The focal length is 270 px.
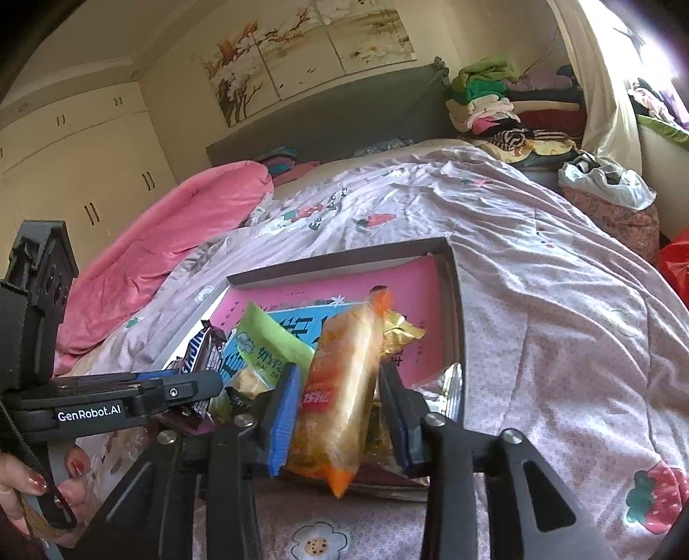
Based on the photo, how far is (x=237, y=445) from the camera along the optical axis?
6.3cm

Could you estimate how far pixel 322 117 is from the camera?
169.8cm

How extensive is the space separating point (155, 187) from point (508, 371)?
3154 mm

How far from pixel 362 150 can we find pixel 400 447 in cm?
186.0

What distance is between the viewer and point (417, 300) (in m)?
0.223

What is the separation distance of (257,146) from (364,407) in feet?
7.940

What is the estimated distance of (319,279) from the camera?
0.314 m

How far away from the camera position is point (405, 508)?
0.348 ft

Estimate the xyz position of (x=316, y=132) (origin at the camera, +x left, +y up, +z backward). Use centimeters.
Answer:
(20.0, 133.3, -177.2)

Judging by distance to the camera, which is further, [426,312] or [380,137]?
[380,137]

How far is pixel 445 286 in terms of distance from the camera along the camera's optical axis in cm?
21.5

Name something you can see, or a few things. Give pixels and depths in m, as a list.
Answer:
- orange snack bag [340, 388]: 0.106 m

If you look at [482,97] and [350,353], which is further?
[482,97]

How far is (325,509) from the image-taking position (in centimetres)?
11.7

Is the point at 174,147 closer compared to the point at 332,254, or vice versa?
the point at 332,254

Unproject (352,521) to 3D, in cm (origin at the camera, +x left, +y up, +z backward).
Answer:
(-0.6, -12.1, -10.8)

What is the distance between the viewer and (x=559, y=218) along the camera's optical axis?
24.9 cm

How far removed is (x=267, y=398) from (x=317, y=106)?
2212 mm
